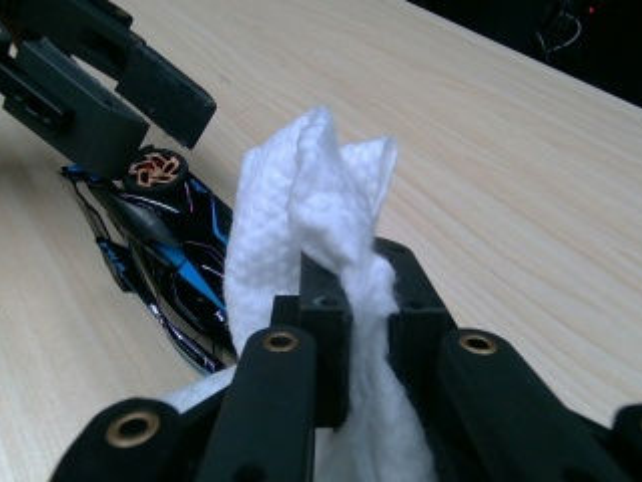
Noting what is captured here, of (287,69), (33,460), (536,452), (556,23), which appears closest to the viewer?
(536,452)

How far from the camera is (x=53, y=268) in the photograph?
0.193 meters

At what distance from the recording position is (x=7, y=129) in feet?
0.841

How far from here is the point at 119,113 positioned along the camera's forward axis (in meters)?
0.126

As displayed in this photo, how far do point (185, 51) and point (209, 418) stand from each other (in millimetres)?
346

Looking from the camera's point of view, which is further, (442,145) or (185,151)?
(442,145)

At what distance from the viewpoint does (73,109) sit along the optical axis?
12.6 cm

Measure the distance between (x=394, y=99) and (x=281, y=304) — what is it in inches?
10.67

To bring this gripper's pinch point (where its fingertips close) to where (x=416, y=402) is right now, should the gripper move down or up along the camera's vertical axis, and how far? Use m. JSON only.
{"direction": "down", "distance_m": 0.022}

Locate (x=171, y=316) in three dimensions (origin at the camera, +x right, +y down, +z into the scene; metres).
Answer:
(-0.055, 0.028, 0.159)

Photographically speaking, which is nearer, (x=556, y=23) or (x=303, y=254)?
(x=303, y=254)

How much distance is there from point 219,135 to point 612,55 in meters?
1.661

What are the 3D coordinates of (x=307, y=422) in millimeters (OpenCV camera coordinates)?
(-2, 22, 52)

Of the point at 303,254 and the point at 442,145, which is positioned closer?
the point at 303,254

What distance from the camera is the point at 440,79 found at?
0.351 m

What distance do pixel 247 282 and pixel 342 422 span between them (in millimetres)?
35

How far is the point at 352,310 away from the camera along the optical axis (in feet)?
0.270

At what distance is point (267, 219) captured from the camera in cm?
9.4

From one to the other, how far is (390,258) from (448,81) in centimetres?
30.1

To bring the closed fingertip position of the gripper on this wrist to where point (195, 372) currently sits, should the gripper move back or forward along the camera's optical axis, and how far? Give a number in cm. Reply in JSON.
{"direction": "forward", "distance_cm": 5.5}

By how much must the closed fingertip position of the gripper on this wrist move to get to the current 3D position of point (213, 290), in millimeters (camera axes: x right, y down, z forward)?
(-43, 11, 39)

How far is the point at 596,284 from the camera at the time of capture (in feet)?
0.721

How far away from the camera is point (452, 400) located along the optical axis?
6.2cm

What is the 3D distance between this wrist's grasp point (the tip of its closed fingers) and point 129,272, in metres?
0.104

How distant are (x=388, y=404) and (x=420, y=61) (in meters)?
0.353

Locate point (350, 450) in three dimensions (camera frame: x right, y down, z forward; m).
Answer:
(0.005, 0.037, 0.078)

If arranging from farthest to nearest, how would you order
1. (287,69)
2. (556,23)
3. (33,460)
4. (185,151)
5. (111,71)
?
(556,23) > (287,69) > (185,151) > (111,71) > (33,460)
